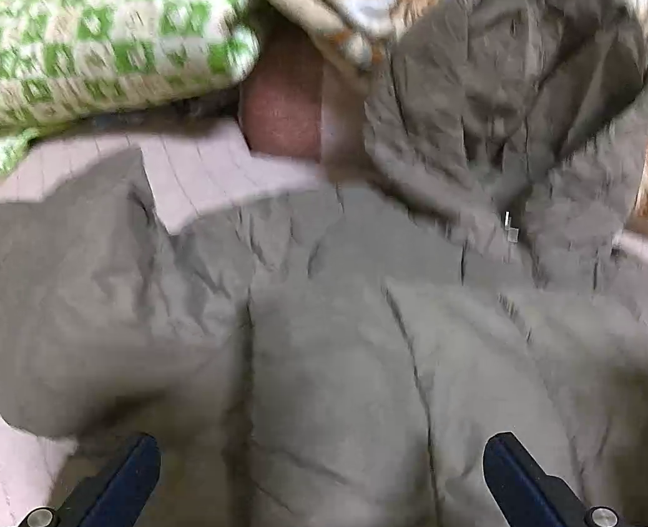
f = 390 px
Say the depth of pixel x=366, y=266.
roughly 9.3 in
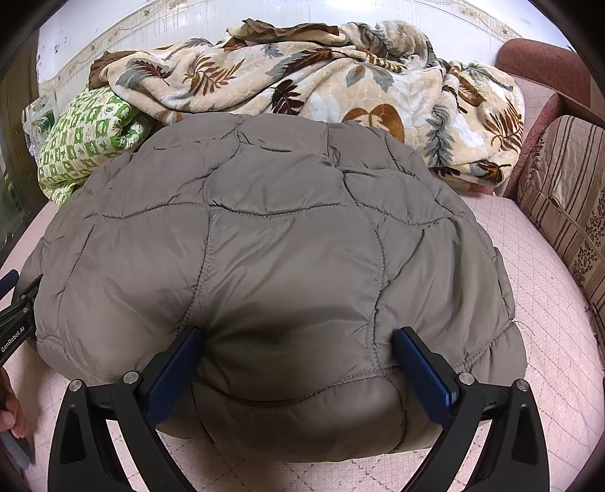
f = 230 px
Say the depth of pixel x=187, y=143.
roughly 6.8 in
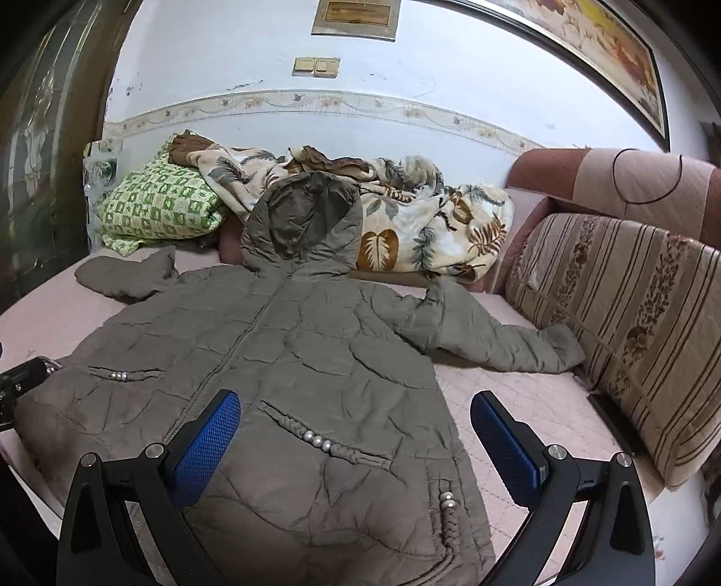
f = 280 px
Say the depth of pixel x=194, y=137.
roughly 28.1 in
